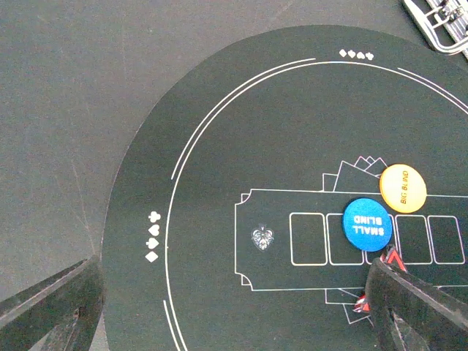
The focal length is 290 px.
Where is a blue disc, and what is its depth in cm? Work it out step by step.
Location: (366, 219)
Edge pixels: (367, 198), (367, 251)
Apparent size = 251 - 198 = 53 px
Actual size ≈ 4.9 cm
Depth = focal length × actual size / apparent size = 290 × 4.9 / 53 = 26.8 cm
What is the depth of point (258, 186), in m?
0.261
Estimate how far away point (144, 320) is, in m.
0.218
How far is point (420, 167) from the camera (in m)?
0.294
